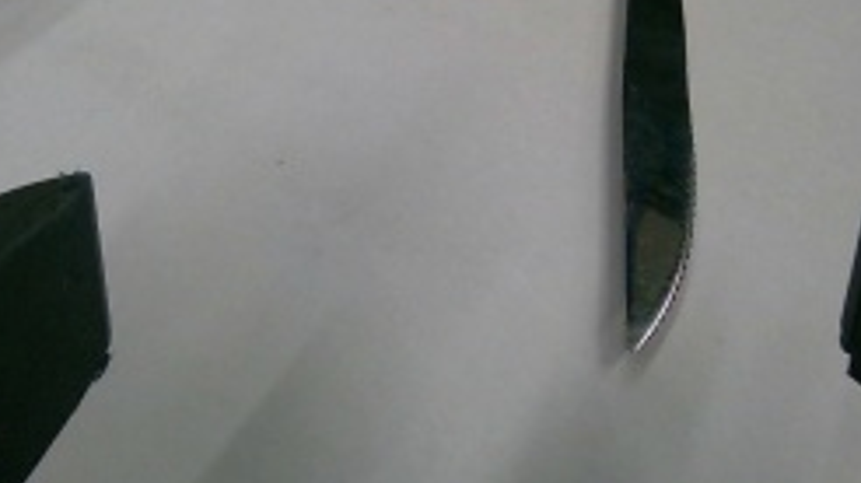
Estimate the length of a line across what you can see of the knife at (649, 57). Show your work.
Physical size ≈ 1.4 cm
Edge pixels: (625, 58), (685, 56)
Size in the image = sqrt((685 - 625)^2 + (58 - 56)^2) = 60 px
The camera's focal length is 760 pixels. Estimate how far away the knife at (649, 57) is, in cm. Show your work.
Depth = focal length * physical size / size in the image = 760 * 1.4 / 60 = 17.7 cm
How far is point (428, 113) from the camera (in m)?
0.161
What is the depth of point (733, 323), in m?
0.136
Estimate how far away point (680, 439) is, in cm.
12.3
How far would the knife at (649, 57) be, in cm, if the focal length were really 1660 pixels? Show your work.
Depth = focal length * physical size / size in the image = 1660 * 1.4 / 60 = 38.7 cm
